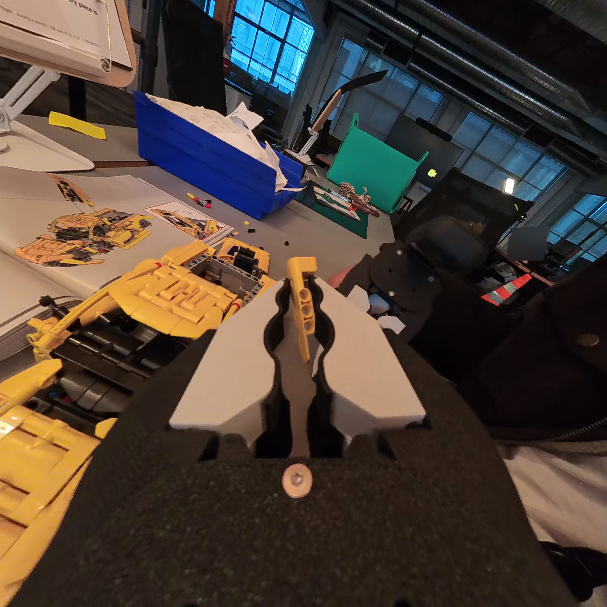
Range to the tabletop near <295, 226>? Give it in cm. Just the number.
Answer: 58.2
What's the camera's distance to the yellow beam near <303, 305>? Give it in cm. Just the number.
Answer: 12.7
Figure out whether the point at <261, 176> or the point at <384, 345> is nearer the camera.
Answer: point at <384, 345>
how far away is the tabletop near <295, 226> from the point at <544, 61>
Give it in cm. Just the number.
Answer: 569.1
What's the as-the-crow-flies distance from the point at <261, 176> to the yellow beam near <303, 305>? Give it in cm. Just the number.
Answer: 40.8
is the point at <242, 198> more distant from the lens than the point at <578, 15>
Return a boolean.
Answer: false
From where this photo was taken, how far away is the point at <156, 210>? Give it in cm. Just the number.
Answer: 37.4
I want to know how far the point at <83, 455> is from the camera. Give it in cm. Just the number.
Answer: 11.2
